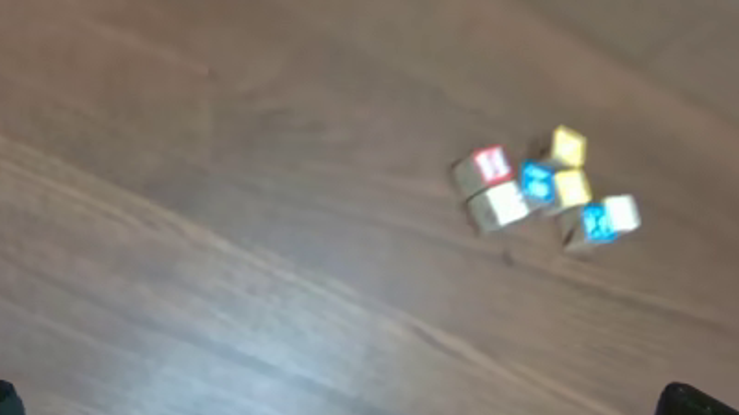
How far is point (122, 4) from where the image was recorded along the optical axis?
1.459ft

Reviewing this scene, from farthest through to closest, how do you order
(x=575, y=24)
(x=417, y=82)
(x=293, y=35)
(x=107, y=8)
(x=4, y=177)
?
(x=575, y=24), (x=417, y=82), (x=293, y=35), (x=107, y=8), (x=4, y=177)

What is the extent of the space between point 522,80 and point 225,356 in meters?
0.387

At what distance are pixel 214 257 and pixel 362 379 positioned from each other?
134 millimetres

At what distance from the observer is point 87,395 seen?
13.69 inches

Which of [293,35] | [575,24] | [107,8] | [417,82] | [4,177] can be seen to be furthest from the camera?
[575,24]

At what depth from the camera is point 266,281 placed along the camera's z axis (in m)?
0.418

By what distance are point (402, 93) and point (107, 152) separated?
0.824 feet

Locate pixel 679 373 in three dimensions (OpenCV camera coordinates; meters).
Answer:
(0.272, 0.147, 0.546)

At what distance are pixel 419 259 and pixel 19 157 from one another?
0.968 ft

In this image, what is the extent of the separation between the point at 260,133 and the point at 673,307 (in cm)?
40.9

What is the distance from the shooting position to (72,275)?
366mm

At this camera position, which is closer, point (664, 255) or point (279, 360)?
point (279, 360)

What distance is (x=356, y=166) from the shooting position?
48.0 cm

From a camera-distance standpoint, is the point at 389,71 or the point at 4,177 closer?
the point at 4,177

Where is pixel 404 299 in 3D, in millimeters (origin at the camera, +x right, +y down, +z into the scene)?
(26, 70, 458)

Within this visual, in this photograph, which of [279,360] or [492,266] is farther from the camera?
[492,266]

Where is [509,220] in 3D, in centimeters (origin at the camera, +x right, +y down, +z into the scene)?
(11.1, 1.0, 48.8)

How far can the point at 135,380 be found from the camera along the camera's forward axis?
362 millimetres

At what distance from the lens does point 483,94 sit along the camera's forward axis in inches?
22.24

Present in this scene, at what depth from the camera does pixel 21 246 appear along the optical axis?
35.9 centimetres

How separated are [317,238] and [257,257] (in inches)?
1.94

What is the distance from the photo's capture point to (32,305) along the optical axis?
351mm
